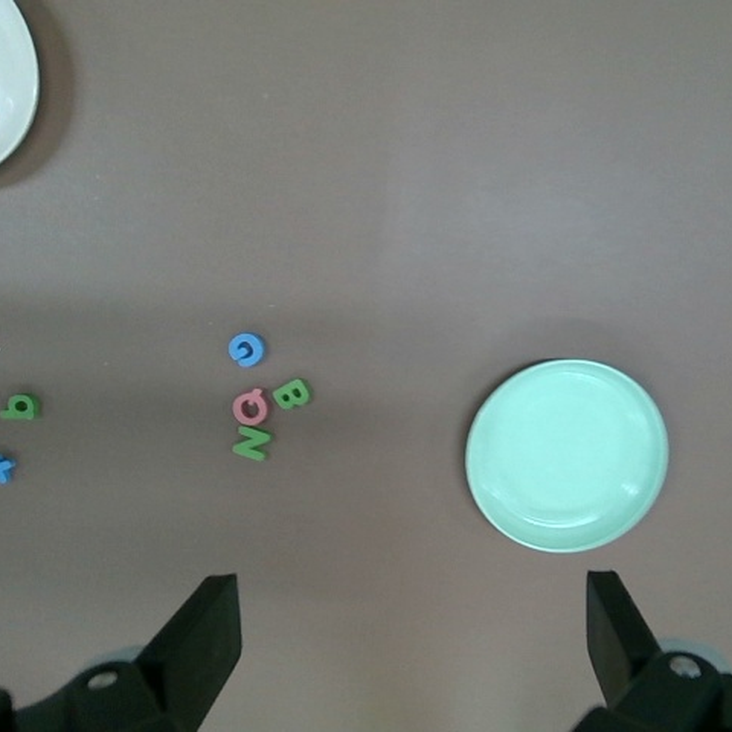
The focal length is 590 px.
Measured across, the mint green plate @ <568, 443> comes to 19.9 cm.
